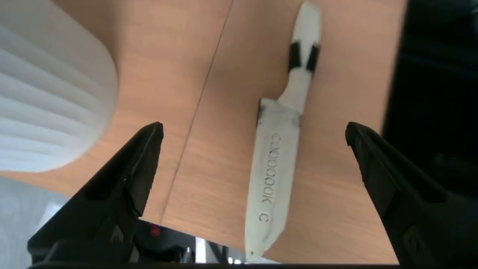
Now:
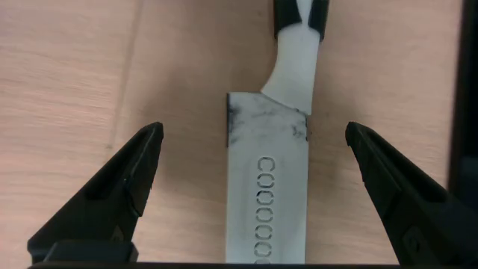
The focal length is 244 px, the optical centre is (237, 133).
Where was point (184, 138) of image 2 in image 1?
[232, 120]
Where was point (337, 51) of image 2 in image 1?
[322, 83]
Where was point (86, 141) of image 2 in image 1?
[179, 116]
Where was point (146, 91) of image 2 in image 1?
[214, 93]
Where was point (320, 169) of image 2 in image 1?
[305, 145]
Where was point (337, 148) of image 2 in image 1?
[316, 135]
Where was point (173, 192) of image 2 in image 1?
[223, 148]
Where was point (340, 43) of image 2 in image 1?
[324, 79]
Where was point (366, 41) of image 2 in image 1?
[339, 79]
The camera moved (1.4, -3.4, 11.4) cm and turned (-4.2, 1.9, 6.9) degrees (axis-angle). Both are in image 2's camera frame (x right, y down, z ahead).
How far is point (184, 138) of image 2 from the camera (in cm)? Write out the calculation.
In image 1: (232, 120)
Lens distortion: small
Without the rotation = (232, 120) rotated by (4.2, -1.9, -6.9) degrees = (221, 103)
Disparity in x = 221 - 184 = 37 px
Pixels from centre = 221 - 237 = -16 px
Depth = (focal length * move right - pixels from centre * move ahead) / disparity = (244 * 1.4 - (-16) * 11.4) / 37 = (341.6 - (-182.4)) / 37 = 524 / 37 = 14.2 cm
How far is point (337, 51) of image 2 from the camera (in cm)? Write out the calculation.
In image 1: (322, 83)
Lens distortion: small
Without the rotation = (322, 83) rotated by (4.2, -1.9, -6.9) degrees = (307, 55)
Disparity in x = 307 - 337 = -30 px
Pixels from centre = 307 - 237 = 70 px
Depth = (focal length * move right - pixels from centre * move ahead) / disparity = (244 * 1.4 - 70 * 11.4) / (-30) = (341.6 - 798) / (-30) = -456.4 / (-30) = 15.2 cm
